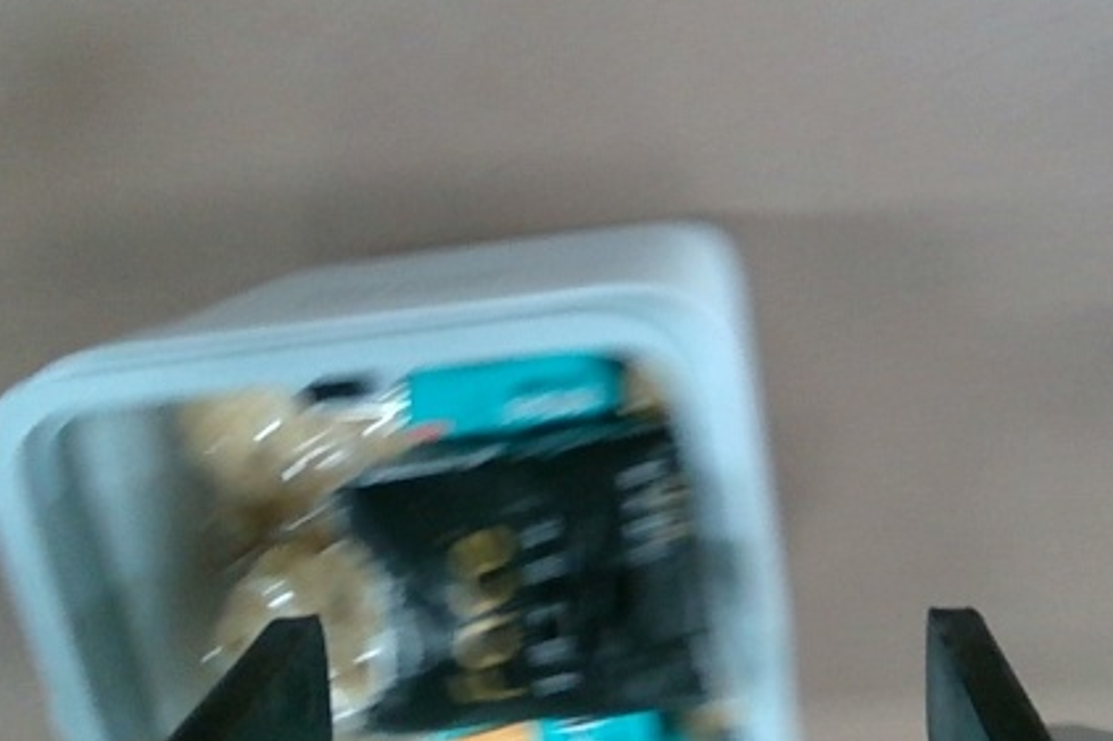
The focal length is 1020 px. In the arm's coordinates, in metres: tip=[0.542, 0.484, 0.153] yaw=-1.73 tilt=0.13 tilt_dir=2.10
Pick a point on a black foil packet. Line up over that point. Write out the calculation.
Black foil packet: pixel (536, 552)
Where the gripper would land: (659, 528)
Gap right in the image: about -0.024 m
Gap up in the image: about -0.006 m
Image right, in the arm's axes = (cos(yaw), sin(yaw)) = (cos(-1.73), sin(-1.73)) = (-0.159, -0.987)
Image up, in the arm's axes = (-sin(yaw), cos(yaw)) = (0.987, -0.159)
Move = gap right * image right + gap up * image up = -0.024 * (-0.159, -0.987) + (-0.006) * (0.987, -0.159) = (-0.002, 0.025) m
Goal = tip + move = (0.542, 0.484) + (-0.002, 0.025) = (0.540, 0.509) m
Distance to move = sqrt((-0.002)^2 + 0.025^2) = 0.025 m
Lined up before moving (within 0.02 m)? 0.025 >= 0.02, so no
